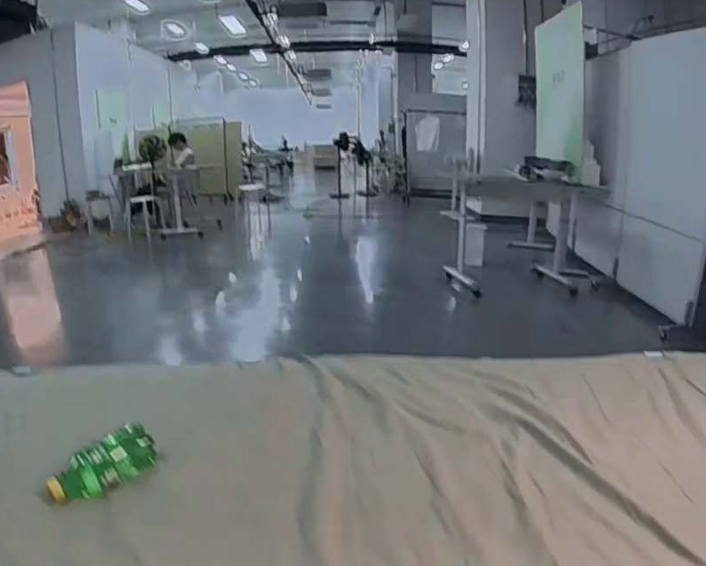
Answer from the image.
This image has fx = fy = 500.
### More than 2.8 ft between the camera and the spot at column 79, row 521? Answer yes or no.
No

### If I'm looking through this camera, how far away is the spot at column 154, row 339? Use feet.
About 8.1 ft

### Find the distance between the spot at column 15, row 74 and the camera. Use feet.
About 18.5 ft

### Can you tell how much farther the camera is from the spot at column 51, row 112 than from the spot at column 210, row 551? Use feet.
About 17.6 ft

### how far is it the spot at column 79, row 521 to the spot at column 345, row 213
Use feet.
About 18.8 ft

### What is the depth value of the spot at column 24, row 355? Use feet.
About 7.5 ft

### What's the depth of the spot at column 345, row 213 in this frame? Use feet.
About 20.1 ft

